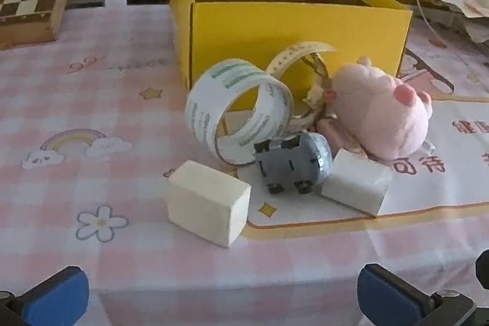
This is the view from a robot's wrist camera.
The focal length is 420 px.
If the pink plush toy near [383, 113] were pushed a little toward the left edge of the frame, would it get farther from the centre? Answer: no
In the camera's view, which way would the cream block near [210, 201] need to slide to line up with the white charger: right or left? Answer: right
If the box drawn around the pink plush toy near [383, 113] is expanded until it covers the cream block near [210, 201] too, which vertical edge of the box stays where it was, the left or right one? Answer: right
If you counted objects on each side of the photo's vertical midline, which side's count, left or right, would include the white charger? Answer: right
